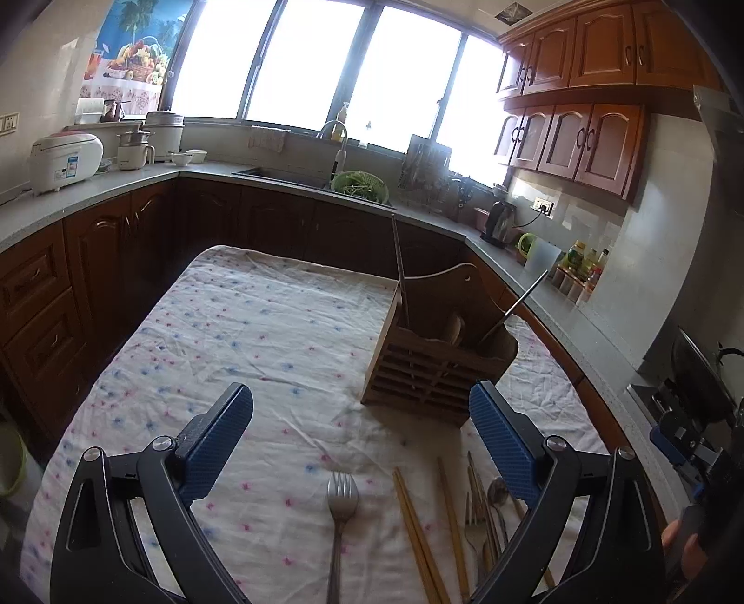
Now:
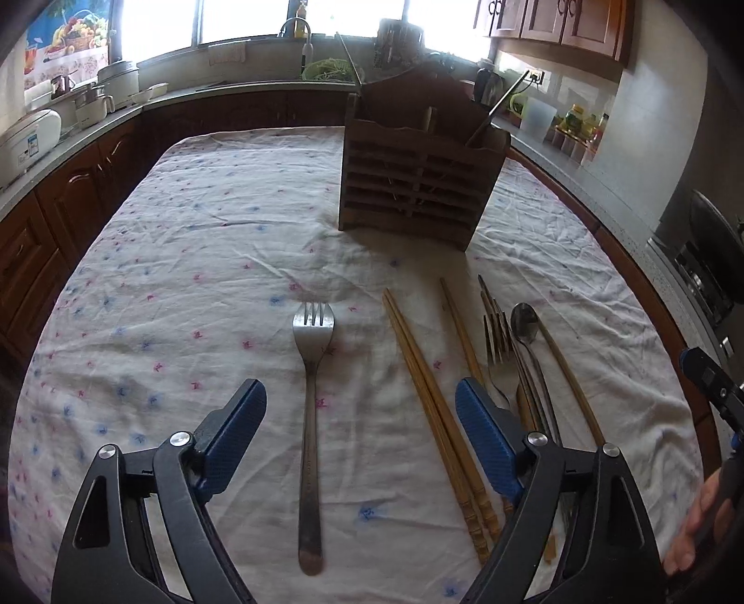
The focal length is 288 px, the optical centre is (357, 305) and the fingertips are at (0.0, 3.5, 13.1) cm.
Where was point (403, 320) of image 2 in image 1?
[406, 493]
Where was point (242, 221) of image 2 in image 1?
[279, 379]
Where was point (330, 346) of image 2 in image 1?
[354, 512]
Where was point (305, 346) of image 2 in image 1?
[336, 511]
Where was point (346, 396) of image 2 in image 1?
[362, 546]
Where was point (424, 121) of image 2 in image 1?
[452, 328]
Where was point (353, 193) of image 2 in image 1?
[379, 380]
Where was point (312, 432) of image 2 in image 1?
[337, 568]
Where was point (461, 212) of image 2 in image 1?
[466, 403]
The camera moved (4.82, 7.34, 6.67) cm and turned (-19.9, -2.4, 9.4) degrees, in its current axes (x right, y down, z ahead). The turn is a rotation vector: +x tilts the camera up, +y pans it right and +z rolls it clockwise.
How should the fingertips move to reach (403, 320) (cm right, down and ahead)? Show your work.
In image 1: (406, 493)
Lens distortion: too large to triangulate
Depth ≈ 21.9 cm
Right of the camera = (x − centre x) × depth ÷ focal length = (403 − 357) × 21.9 ÷ 288 = 3.5 cm
Down from the camera = (y − centre y) × depth ÷ focal length = (320 − 305) × 21.9 ÷ 288 = 1.1 cm
Offset = (right, down, depth) − fingertips = (3.5, 1.1, 21.9) − (0.0, 3.5, 13.1) = (3.5, -2.4, 8.8) cm
Would the fingertips close on that exact spot? no
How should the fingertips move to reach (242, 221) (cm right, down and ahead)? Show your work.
In image 1: (279, 379)
Lens distortion: too large to triangulate
Depth ≈ 27.9 cm
Right of the camera ≈ -12.2 cm
Down from the camera ≈ -8.8 cm
Offset = (right, down, depth) − fingertips = (-12.2, -8.8, 27.9) − (0.0, 3.5, 13.1) = (-12.2, -12.3, 14.8) cm
Would the fingertips close on that exact spot? no
